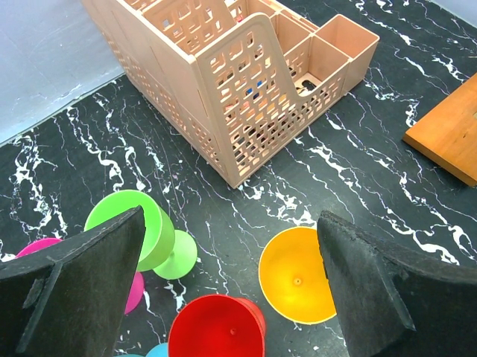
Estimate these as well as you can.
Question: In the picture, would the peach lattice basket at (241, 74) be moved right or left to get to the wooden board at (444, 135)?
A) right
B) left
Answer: A)

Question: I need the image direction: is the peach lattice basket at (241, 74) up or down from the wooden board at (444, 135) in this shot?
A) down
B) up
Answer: B)

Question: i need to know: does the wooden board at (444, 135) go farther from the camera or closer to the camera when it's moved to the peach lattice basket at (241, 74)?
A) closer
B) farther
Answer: A)

